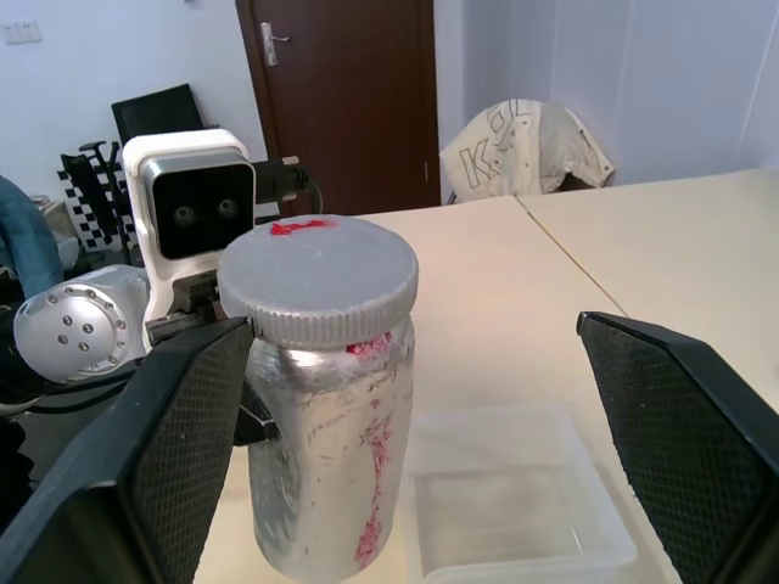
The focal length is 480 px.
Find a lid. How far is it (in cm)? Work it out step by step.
Location: (320, 280)
Edges: (219, 282), (416, 282)
Apparent span = 416 - 219 = 197 px
Real span: about 4.8 cm
Distance = focal length * real span / apparent span = 480 * 4.8 / 197 = 11.7 cm
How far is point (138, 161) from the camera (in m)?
0.183
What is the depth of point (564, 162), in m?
1.092
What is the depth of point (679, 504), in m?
0.069
